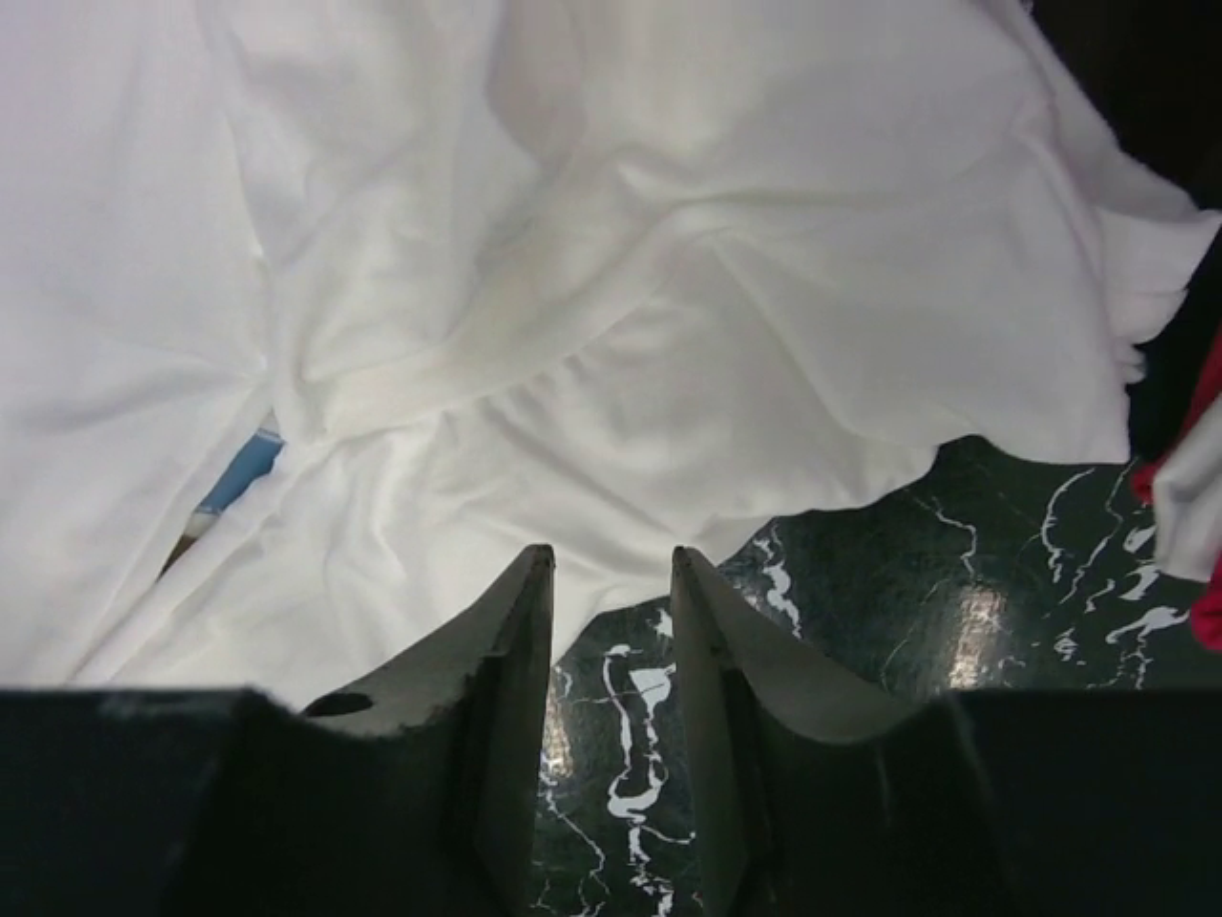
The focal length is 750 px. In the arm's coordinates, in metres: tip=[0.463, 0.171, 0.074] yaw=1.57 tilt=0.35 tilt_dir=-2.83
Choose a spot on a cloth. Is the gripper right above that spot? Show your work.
Cloth: at (617, 281)
Where the gripper would land: (626, 478)
Gap right in the image ≈ -0.003 m
Gap up in the image ≈ 0.044 m
Image right, in the arm's axes = (cos(yaw), sin(yaw)) = (cos(1.57), sin(1.57)) = (0.001, 1.000)
Image up, in the arm's axes = (-sin(yaw), cos(yaw)) = (-1.000, 0.001)
Move = gap right · image right + gap up · image up = -0.003 · (0.001, 1.000) + 0.044 · (-1.000, 0.001) = (-0.044, -0.003) m
Goal = tip + move = (0.463, 0.171) + (-0.044, -0.003) = (0.419, 0.168) m
Length of the move = √((-0.044)² + (-0.003)²) = 0.044 m
Lined up (within 0.02 m)? 0.044 ≥ 0.02, so no
